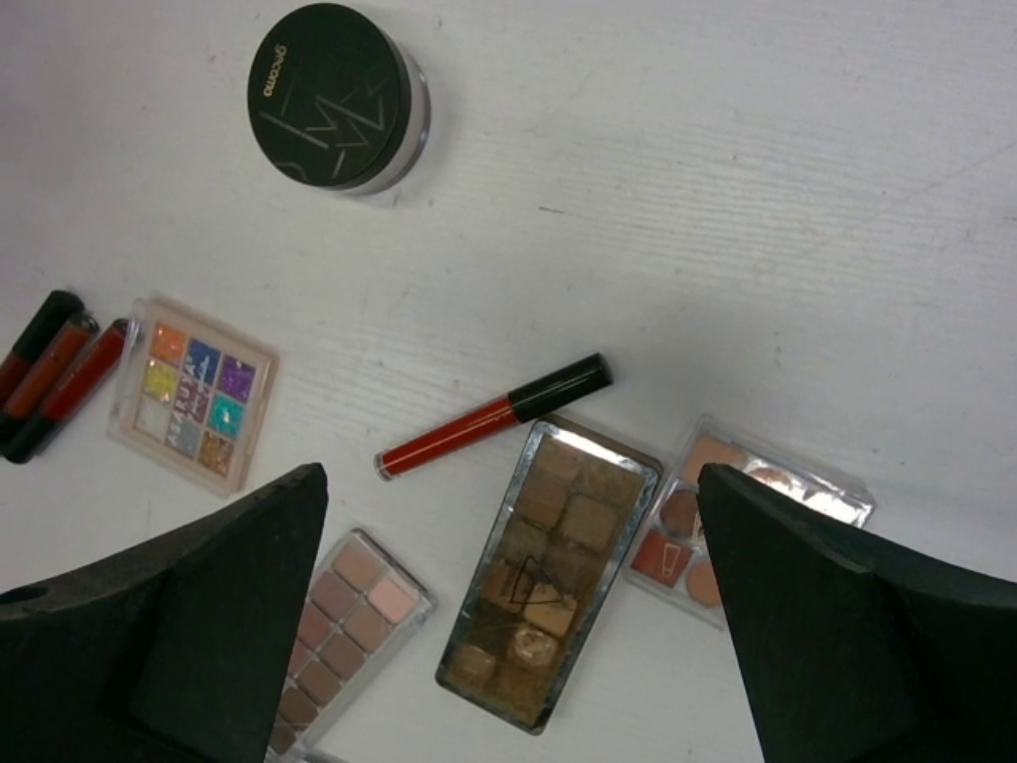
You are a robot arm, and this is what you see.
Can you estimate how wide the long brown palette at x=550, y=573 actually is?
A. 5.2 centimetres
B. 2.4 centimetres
A
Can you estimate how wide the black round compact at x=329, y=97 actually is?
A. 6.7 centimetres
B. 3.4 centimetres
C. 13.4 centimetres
A
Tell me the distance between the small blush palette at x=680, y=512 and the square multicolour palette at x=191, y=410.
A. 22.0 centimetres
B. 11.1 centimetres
A
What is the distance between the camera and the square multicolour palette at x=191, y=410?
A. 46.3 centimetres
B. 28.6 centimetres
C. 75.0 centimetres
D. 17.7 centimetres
B
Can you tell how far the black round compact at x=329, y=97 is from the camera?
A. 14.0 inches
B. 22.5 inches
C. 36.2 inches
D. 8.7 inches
D
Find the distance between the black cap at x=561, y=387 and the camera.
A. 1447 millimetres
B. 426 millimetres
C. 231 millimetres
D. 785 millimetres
C
